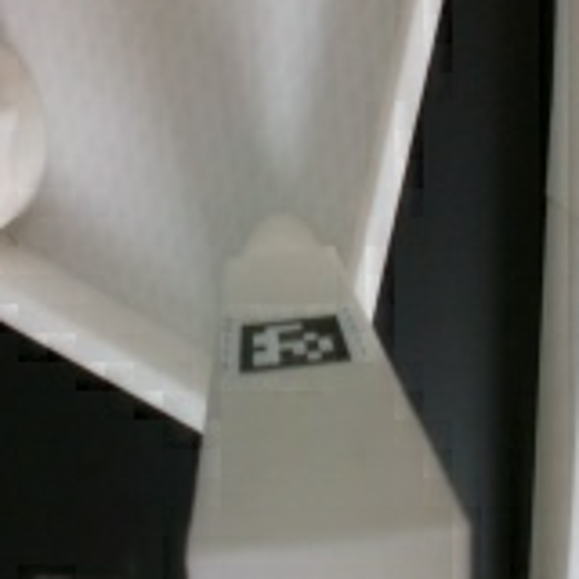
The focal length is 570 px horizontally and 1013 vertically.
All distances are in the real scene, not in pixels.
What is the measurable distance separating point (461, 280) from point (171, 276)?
0.10 metres

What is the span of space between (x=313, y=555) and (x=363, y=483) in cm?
1.1

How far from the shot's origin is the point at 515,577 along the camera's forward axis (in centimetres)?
21.4

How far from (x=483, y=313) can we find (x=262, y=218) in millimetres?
78

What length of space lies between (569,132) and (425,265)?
0.158 feet

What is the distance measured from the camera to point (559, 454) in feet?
0.61

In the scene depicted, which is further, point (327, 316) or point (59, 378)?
point (59, 378)

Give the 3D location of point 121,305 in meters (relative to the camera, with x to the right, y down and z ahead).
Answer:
(-0.061, 0.003, 0.203)

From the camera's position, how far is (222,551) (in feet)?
0.20

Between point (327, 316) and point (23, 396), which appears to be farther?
point (23, 396)

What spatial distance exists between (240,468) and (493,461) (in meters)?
0.16

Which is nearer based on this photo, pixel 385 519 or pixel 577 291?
pixel 385 519

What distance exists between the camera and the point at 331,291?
0.444 ft

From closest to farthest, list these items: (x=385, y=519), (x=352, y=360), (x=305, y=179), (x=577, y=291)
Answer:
(x=385, y=519) < (x=352, y=360) < (x=577, y=291) < (x=305, y=179)

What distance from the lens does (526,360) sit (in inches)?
7.97

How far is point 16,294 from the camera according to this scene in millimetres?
179

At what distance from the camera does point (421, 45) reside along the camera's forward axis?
166 millimetres

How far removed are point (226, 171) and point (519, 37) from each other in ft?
0.32

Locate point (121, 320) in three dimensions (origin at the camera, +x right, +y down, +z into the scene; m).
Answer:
(-0.058, 0.006, 0.195)

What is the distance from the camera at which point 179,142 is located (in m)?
0.20

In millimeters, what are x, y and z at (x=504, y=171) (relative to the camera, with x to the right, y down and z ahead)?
(71, -22, 194)

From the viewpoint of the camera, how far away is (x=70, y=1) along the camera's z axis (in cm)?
18.9

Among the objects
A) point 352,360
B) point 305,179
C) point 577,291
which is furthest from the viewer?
point 305,179
